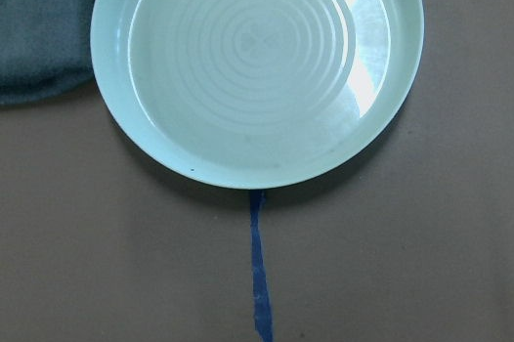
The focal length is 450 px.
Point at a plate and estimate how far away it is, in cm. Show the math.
Location: (244, 91)
Opposite edges: (101, 91), (407, 91)
Span in pixels = 407 - 101 = 306 px
True span ≈ 17.2 cm
Distance = focal length * true span / span in pixels = 450 * 17.2 / 306 = 25.3 cm
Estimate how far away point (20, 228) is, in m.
0.263
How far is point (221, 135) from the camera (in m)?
0.262
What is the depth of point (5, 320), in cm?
25.6
